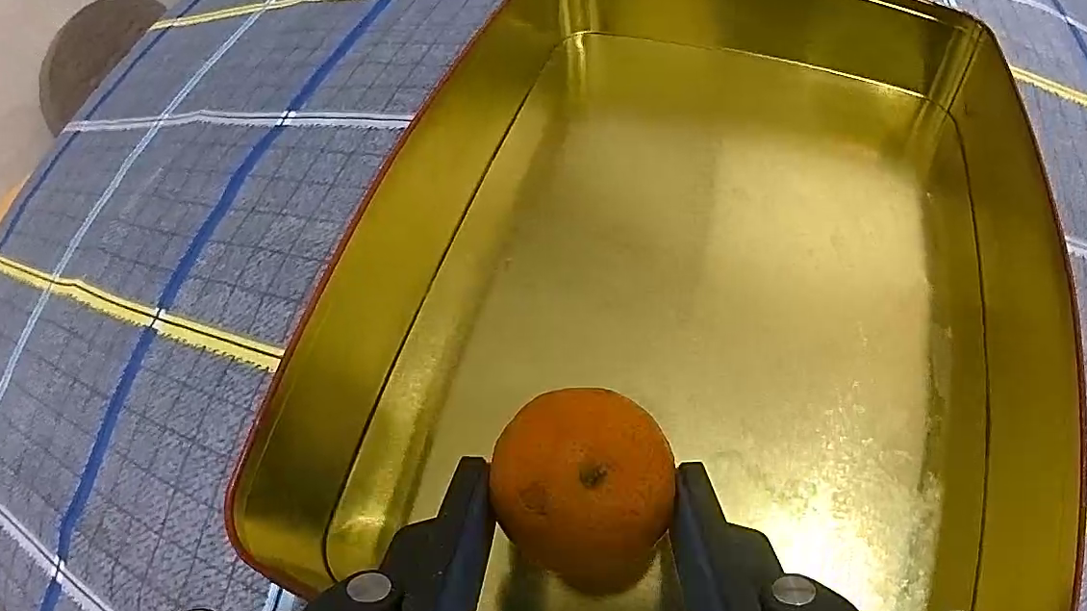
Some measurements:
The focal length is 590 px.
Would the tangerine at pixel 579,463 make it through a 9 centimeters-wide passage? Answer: yes
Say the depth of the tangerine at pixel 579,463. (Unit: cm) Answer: 10.6 centimeters
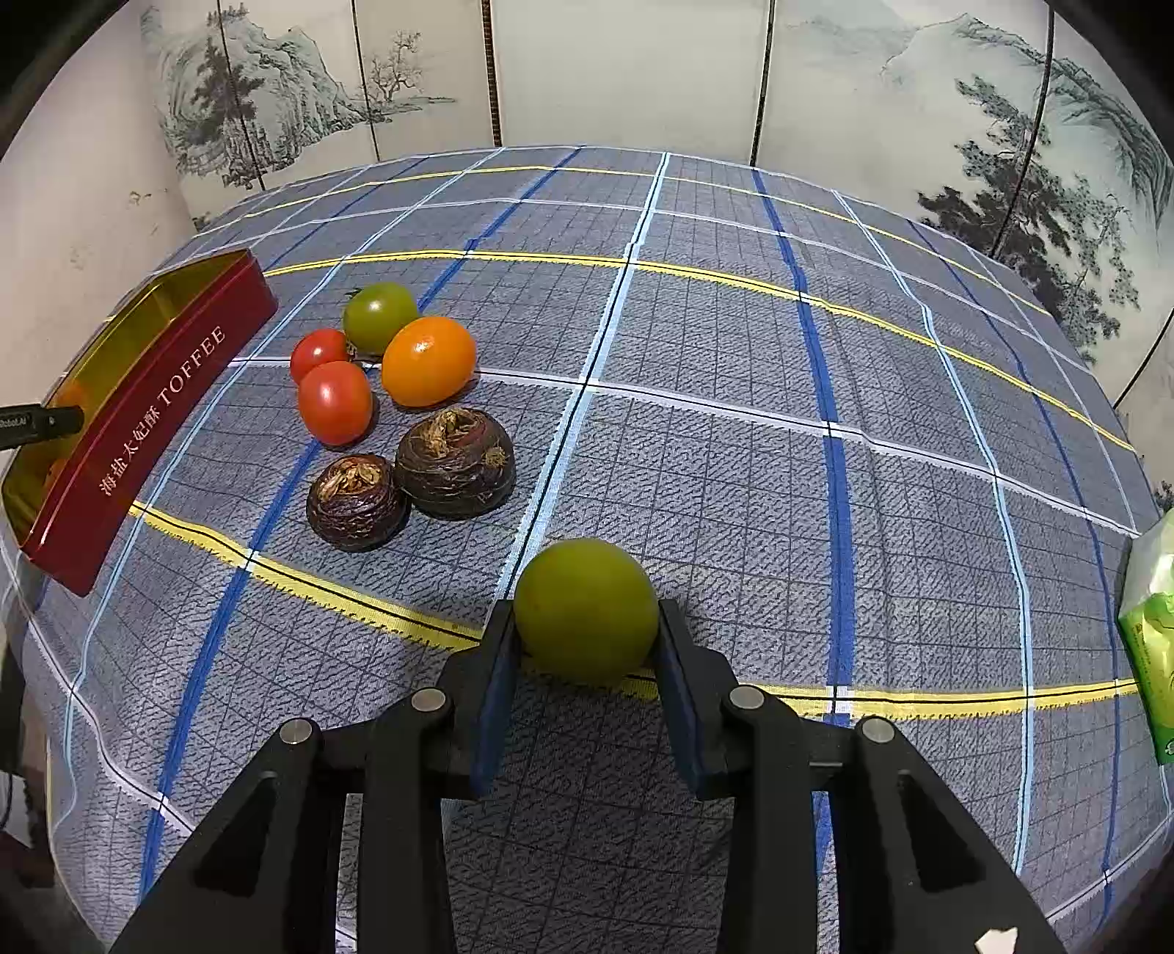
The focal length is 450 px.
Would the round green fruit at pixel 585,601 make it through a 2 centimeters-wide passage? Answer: no
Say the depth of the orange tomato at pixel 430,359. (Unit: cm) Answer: 15.6 centimeters
